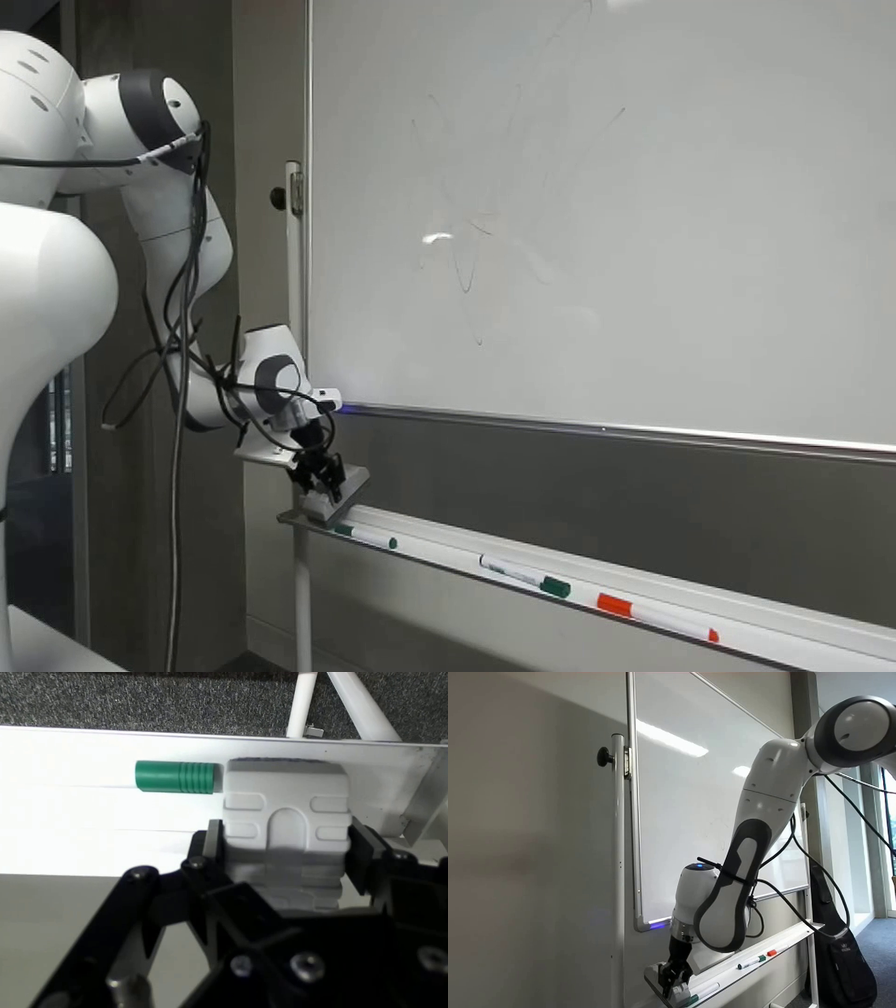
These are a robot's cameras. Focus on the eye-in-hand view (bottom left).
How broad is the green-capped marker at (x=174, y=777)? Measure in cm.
1.7
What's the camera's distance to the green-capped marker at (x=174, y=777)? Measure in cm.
17.4
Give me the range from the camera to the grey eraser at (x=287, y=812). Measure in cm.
15.6
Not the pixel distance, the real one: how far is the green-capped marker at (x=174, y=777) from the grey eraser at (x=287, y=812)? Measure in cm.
6.5
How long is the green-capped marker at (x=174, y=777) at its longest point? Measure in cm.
4.2
